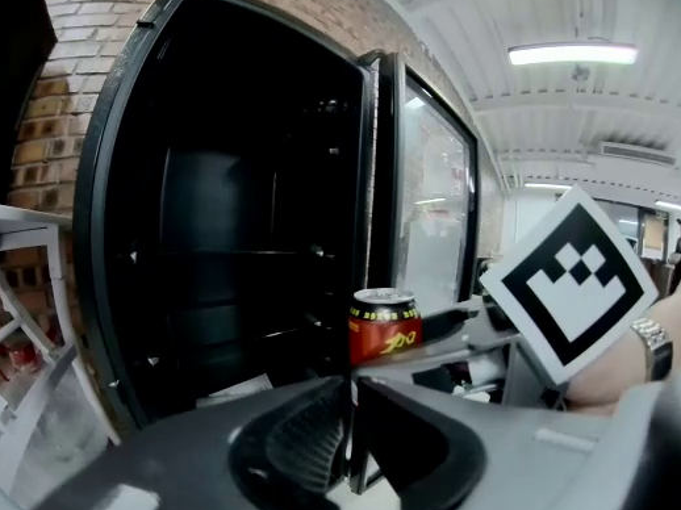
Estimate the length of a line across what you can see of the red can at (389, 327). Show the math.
Physical span ≈ 5.8 cm
Endpoints: (349, 327), (421, 327)
Apparent span = 421 − 349 = 72 px
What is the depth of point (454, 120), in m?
0.367
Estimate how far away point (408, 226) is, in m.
0.337
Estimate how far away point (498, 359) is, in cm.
8.7
